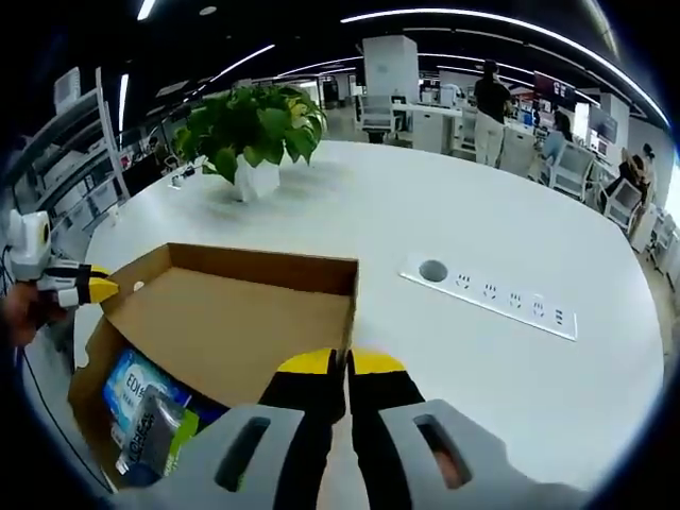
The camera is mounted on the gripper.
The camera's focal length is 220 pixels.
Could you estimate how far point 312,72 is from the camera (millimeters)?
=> 4389
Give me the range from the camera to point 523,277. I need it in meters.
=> 0.254
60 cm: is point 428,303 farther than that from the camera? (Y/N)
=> N
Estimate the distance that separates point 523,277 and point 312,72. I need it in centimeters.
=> 628.9
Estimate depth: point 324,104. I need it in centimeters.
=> 478.5
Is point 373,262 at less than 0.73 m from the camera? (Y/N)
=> Y
